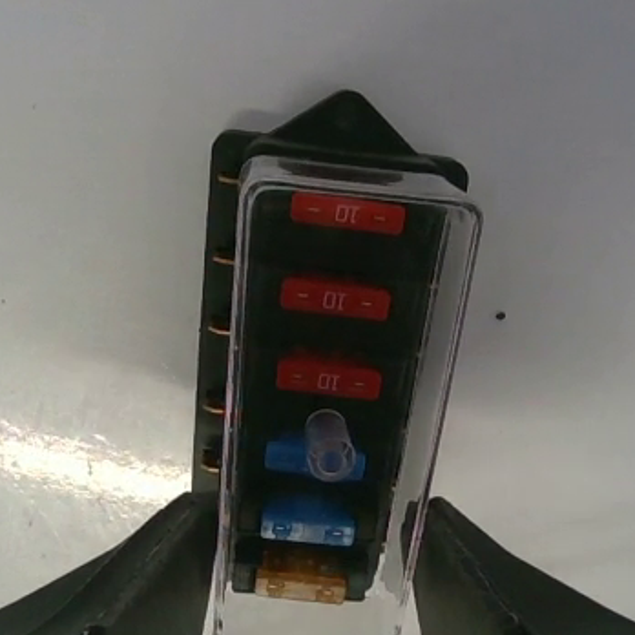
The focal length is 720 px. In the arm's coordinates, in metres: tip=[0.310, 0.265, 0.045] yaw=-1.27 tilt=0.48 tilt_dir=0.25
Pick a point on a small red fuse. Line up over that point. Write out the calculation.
Small red fuse: at (331, 210)
Where the gripper would land: (299, 511)
Gap right in the image: about 0.006 m
Gap up in the image: about 0.061 m
Image right, in the arm's axes = (cos(yaw), sin(yaw)) = (cos(-1.27), sin(-1.27)) = (0.296, -0.955)
Image up, in the arm's axes = (-sin(yaw), cos(yaw)) = (0.955, 0.296)
Move = gap right * image right + gap up * image up = 0.006 * (0.296, -0.955) + 0.061 * (0.955, 0.296) = (0.060, 0.012) m
New position = tip + move = (0.310, 0.265) + (0.060, 0.012) = (0.370, 0.277) m
Distance to move = sqrt(0.060^2 + 0.012^2) = 0.061 m
Lined up before the move (within 0.02 m)? 0.061 >= 0.02, so no
